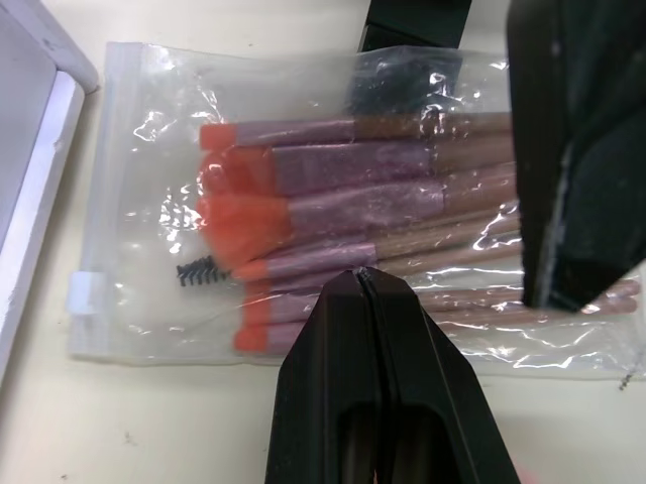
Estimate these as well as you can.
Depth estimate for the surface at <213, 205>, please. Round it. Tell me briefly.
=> Maybe 11 cm.
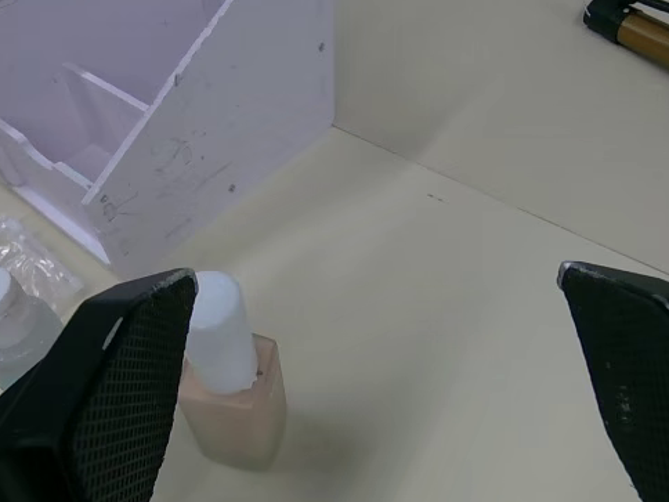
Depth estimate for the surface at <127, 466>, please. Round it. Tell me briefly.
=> Maybe 7 cm.
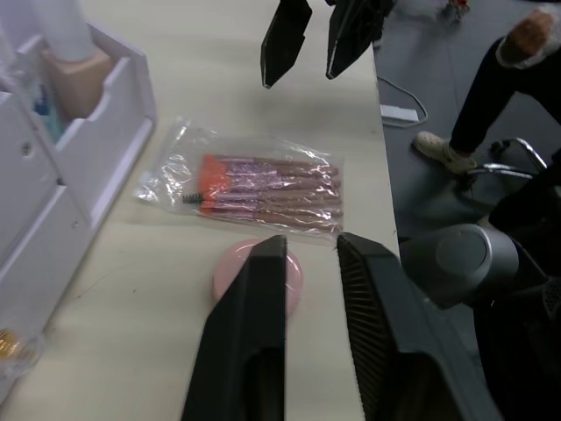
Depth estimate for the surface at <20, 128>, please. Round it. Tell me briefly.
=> Maybe 14 cm.
